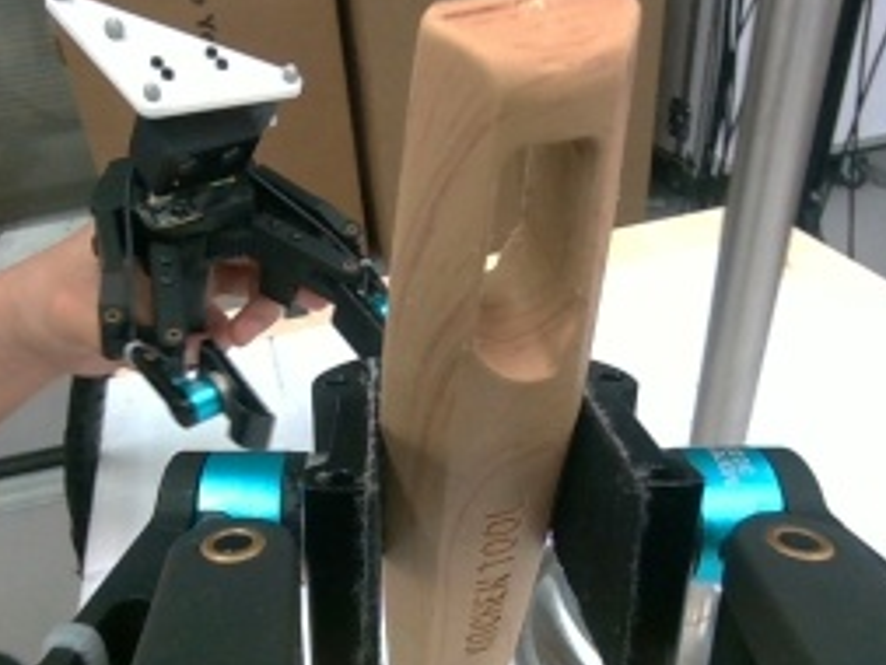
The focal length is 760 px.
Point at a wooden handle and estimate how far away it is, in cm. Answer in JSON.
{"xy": [527, 54], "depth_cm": 6.3}
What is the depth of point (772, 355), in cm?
49.8
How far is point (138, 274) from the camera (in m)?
0.297
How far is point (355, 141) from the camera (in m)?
2.013
